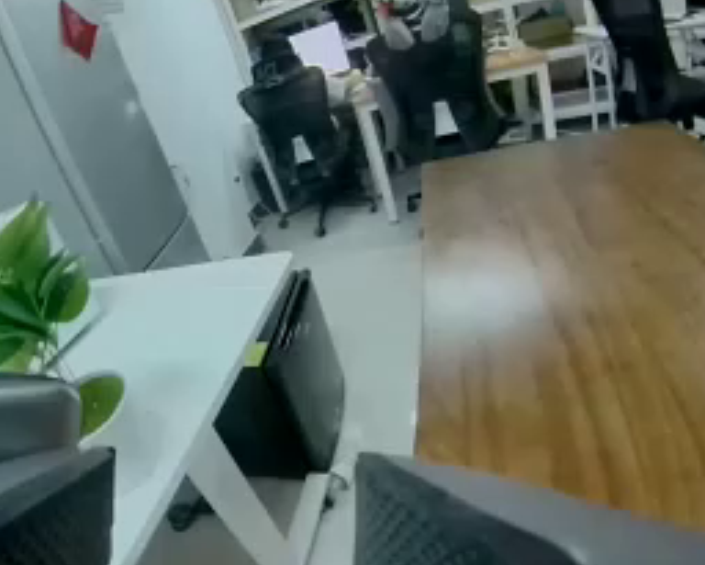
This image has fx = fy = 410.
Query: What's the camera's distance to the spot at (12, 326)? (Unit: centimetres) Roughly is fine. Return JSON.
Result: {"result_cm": 26}
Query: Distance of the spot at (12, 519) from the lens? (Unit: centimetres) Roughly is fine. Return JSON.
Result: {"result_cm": 6}
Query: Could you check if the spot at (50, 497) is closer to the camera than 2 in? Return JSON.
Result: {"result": false}
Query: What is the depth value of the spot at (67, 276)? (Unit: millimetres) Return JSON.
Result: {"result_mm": 322}
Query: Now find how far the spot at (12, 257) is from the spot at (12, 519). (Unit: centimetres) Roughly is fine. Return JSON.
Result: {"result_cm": 31}
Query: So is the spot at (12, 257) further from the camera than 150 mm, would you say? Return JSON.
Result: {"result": true}
